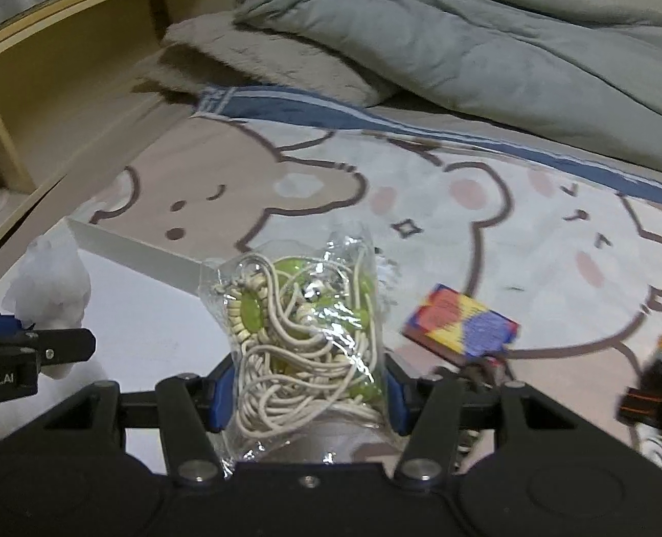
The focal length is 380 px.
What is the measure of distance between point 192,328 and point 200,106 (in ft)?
1.589

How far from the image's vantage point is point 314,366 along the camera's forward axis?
125mm

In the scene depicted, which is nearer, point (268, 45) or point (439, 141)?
point (439, 141)

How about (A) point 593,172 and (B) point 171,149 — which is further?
(B) point 171,149

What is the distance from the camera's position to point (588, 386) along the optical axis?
10.58 inches

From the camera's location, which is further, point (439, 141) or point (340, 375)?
point (439, 141)

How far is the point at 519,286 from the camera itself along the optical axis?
0.352 m

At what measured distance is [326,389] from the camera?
0.403ft

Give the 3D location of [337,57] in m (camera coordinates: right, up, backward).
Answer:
(0.016, 0.378, -0.613)

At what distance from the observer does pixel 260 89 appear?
1.970ft

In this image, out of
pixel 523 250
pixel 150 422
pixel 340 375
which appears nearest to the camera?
pixel 150 422

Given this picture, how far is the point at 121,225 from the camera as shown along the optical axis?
445 millimetres

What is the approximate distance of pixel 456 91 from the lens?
1.925 ft

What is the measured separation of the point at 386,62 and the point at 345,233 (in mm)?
360

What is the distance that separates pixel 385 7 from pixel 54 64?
74.6 centimetres

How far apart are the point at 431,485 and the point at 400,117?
0.673 m

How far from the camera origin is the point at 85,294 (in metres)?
0.176

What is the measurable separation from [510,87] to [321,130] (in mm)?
338

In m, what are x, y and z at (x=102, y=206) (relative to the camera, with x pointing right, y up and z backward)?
(-0.309, 0.084, -0.447)

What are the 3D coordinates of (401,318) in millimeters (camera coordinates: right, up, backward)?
(64, -46, -345)

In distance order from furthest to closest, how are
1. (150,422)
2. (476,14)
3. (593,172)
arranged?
(476,14), (593,172), (150,422)

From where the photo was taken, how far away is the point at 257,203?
471 millimetres

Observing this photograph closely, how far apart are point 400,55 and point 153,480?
66.8 cm
